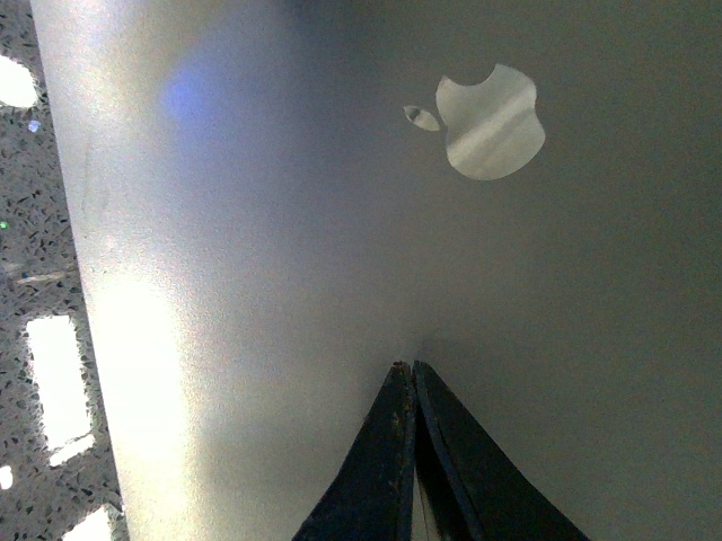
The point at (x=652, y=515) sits 10.8 centimeters from the camera.
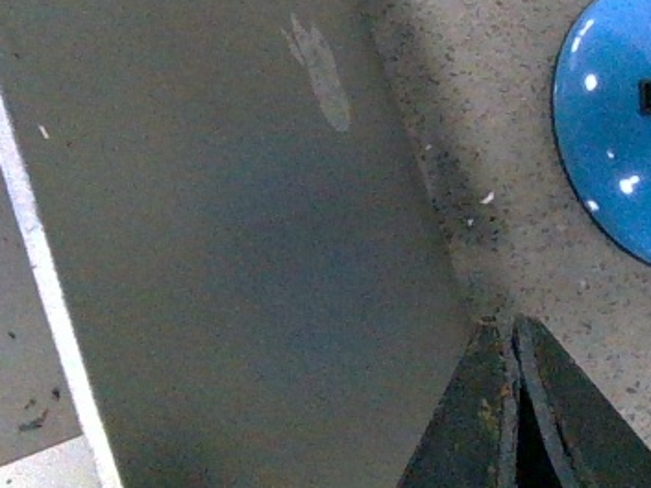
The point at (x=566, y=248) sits 30.0 centimeters from the camera.
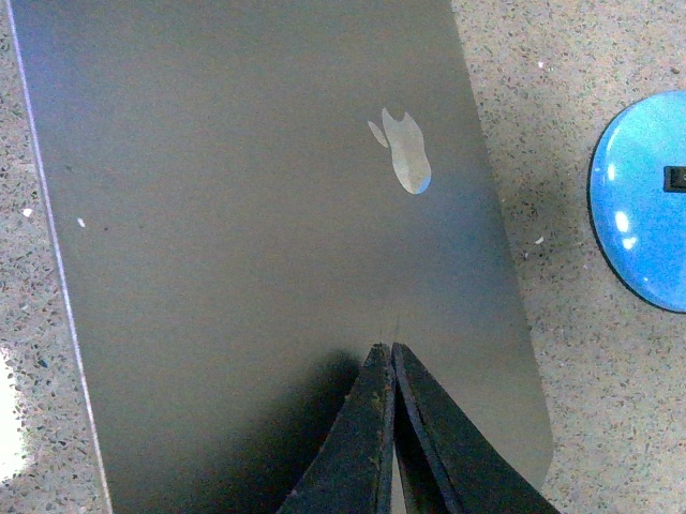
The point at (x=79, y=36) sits 7.2 centimeters from the camera.
